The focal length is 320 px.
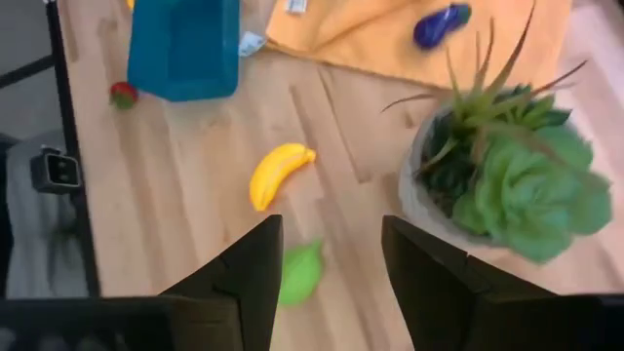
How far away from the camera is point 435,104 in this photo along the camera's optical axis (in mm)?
386

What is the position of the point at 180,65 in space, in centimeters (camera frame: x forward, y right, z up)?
(45.4, -18.6, 15.6)

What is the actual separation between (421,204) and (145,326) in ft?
0.825

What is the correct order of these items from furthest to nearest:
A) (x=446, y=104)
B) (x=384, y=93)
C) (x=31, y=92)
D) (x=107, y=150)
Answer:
1. (x=31, y=92)
2. (x=107, y=150)
3. (x=384, y=93)
4. (x=446, y=104)

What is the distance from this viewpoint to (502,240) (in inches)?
8.29

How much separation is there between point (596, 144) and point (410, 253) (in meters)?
0.394

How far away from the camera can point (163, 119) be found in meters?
0.443

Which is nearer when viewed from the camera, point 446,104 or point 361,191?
point 446,104

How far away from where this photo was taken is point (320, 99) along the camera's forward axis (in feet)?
1.348

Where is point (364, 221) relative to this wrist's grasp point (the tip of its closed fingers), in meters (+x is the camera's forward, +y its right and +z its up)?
(0.264, 0.052, -0.037)

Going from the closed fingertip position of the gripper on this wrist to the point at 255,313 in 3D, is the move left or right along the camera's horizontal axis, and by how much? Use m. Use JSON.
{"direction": "left", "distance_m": 0.022}

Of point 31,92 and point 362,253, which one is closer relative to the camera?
point 362,253

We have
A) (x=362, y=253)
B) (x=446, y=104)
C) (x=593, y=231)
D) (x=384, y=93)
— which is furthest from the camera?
(x=384, y=93)

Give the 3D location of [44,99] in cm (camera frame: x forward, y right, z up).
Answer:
(48.4, -41.0, 11.4)

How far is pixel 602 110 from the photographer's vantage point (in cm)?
35.4

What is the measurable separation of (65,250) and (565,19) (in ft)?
2.300

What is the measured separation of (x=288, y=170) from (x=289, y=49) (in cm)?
16.7

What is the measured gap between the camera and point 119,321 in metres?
0.035

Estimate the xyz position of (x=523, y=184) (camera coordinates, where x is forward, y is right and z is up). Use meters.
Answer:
(0.203, 0.137, -0.007)

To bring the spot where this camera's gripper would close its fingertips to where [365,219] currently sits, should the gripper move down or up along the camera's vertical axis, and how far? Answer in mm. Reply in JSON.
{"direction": "down", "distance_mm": 35}

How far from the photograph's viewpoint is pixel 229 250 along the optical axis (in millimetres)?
78

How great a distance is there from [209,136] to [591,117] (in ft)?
1.504

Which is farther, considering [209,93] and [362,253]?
[209,93]

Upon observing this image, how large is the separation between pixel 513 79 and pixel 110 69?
552mm

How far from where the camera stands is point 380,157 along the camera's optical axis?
0.384m

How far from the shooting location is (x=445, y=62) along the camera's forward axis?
0.390 m

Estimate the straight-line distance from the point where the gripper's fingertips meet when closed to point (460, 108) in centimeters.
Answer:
17.5
